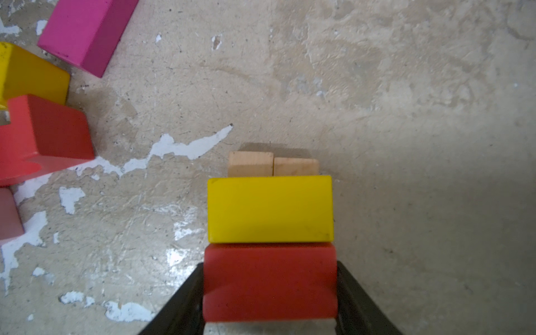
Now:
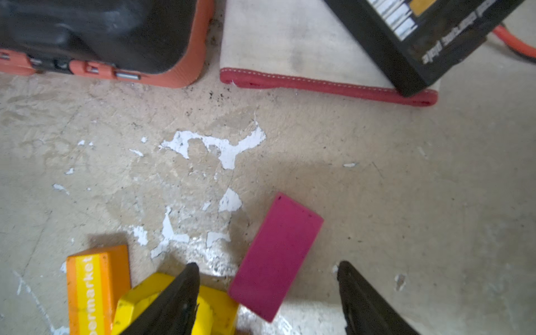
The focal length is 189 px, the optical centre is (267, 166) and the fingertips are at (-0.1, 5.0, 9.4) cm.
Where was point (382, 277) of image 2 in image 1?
[201, 39]
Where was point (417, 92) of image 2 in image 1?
out of view
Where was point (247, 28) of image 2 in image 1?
out of view
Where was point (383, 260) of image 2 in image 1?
[201, 25]
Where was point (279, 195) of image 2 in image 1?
out of view
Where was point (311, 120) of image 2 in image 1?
out of view
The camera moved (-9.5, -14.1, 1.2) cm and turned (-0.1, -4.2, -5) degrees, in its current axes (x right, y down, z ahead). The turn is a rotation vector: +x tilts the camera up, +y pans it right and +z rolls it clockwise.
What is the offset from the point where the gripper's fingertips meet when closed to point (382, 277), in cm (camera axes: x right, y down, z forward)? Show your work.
Match in image 1: (201, 39)
Lens distortion: small
Without the rotation = (201, 39) rotated by (0.1, 4.2, 5) degrees = (227, 37)
Parallax in y = 37 - 277 = -240 px
Pixels from centre = 37 - 166 = -129 px
Depth = (focal length * move down - pixels from centre * move ahead) / parallax = (189 * (-14.1) - (-129) * 1.2) / (-240) = (-2664.9 - (-154.8)) / (-240) = -2510.1 / (-240) = 10.5 cm
Right of the camera ~ 6.4 cm
Down from the camera ~ 5.8 cm
Offset = (right, down, depth) - fingertips = (6.4, 5.8, 10.5) - (-0.1, 5.0, 9.4) = (6.5, 0.8, 1.1) cm
Is that point where the fingertips would close? no
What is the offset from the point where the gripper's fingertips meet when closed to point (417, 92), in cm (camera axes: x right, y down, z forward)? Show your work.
Match in image 1: out of view, so can't triangulate
Estimated depth ~ 10.1 cm
Right of the camera ~ 8.0 cm
Down from the camera ~ -3.7 cm
Offset = (right, down, depth) - fingertips = (8.0, -3.7, 10.1) - (-0.1, 5.0, 9.4) = (8.1, -8.7, 0.7) cm
Is that point where the fingertips would close? no
